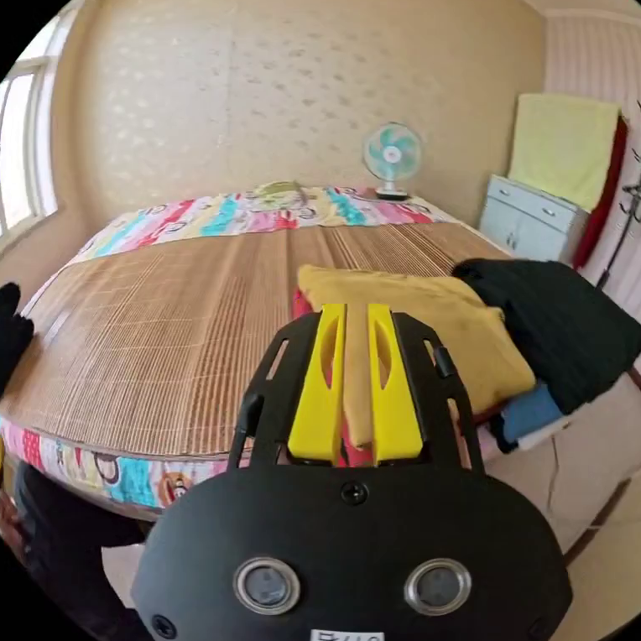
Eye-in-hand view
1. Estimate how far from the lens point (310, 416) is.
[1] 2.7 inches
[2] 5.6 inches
1
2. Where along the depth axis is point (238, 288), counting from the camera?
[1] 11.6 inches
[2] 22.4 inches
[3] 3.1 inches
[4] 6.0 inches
2
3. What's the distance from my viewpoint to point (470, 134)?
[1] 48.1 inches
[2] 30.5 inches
1
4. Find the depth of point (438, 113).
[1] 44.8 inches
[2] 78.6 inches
1
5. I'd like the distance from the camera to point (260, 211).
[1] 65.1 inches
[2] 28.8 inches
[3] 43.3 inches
3
